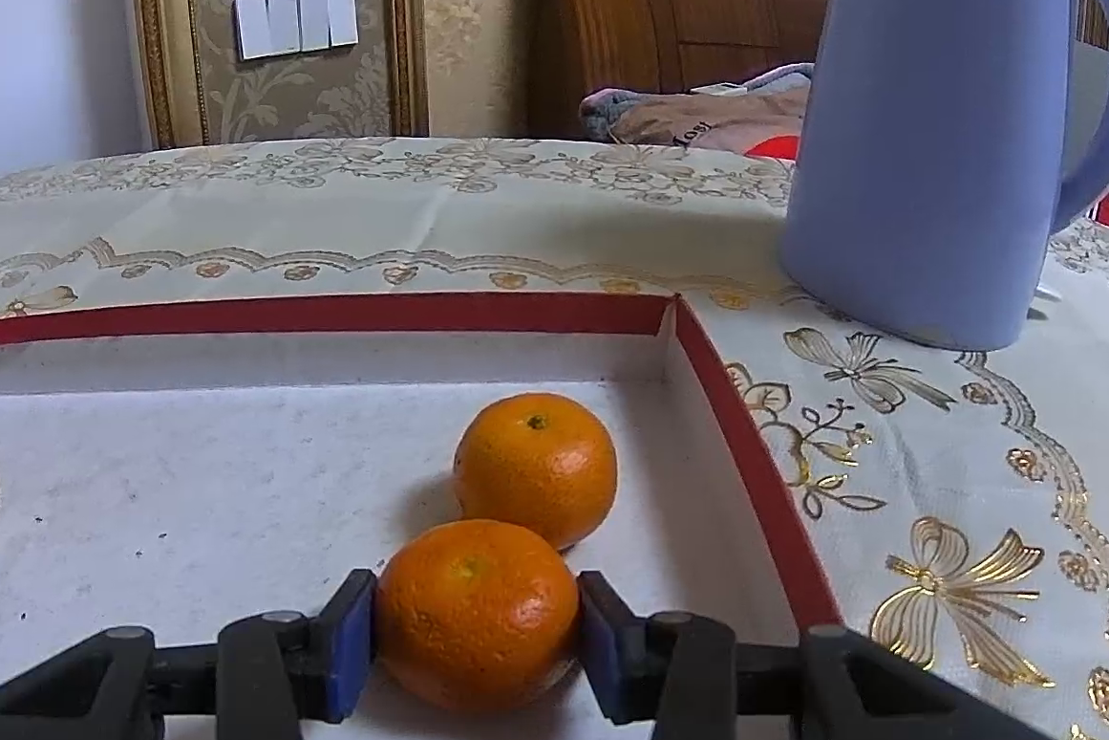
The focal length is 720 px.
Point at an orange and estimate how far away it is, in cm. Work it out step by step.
Pixel: (477, 606)
Edges: (376, 601), (574, 630)
Size in the image = sqrt((574 - 376)^2 + (630 - 601)^2) = 200 px
Actual size: about 3.7 cm
Distance from the camera = focal length * actual size / size in the image = 720 * 3.7 / 200 = 13.3 cm
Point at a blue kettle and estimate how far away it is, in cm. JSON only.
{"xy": [933, 183], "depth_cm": 25.8}
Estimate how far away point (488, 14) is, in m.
1.04
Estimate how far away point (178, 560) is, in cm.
18.6
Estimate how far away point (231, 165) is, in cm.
52.4
